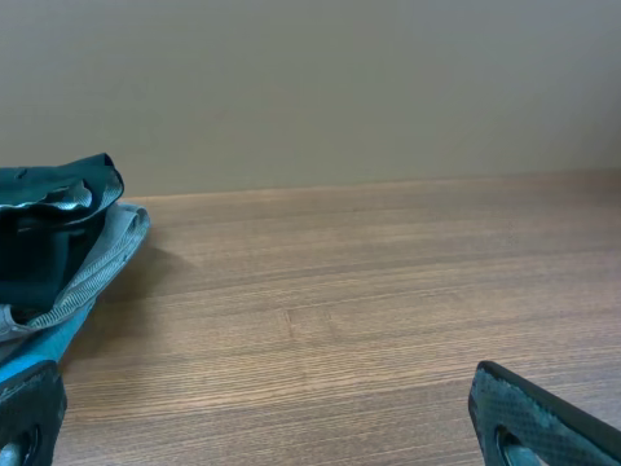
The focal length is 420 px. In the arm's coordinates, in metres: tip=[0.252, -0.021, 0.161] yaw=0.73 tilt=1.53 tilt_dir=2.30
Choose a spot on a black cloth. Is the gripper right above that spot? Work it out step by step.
Black cloth: pixel (39, 240)
Where the gripper would land: below the picture
Gap right in the picture ≈ -0.150 m
Gap up in the picture ≈ 0.169 m
Picture right, in the arm's axes = (cos(yaw), sin(yaw)) = (cos(0.73), sin(0.73)) = (0.745, 0.667)
Picture up, in the arm's axes = (-sin(yaw), cos(yaw)) = (-0.667, 0.745)
Move = gap right × picture right + gap up × picture up = -0.150 × (0.745, 0.667) + 0.169 × (-0.667, 0.745) = (-0.224, 0.026) m
New position = tip + move = (0.252, -0.021) + (-0.224, 0.026) = (0.028, 0.005) m
Length of the move = √((-0.224)² + 0.026²) = 0.226 m
Lined up (within 0.02 m)? 0.226 ≥ 0.02, so no
